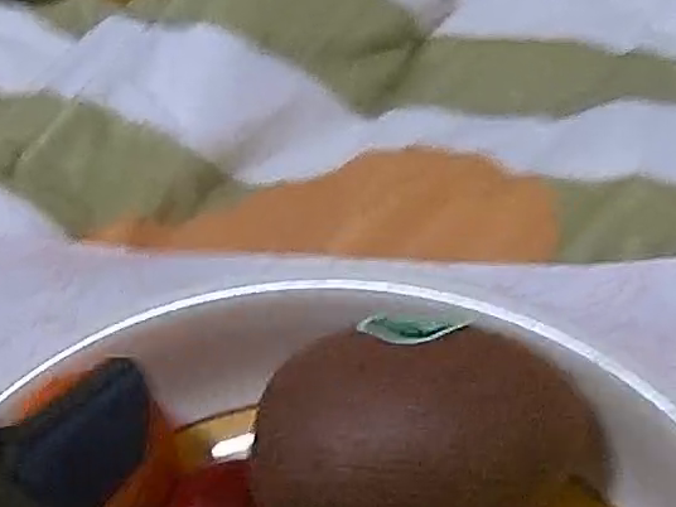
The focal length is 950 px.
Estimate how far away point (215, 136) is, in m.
0.474
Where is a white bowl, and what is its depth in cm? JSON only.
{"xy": [207, 353], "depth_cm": 20.1}
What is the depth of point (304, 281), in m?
0.200
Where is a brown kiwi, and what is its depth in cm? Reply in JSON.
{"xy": [390, 455], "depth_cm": 15.8}
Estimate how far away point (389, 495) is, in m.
0.157
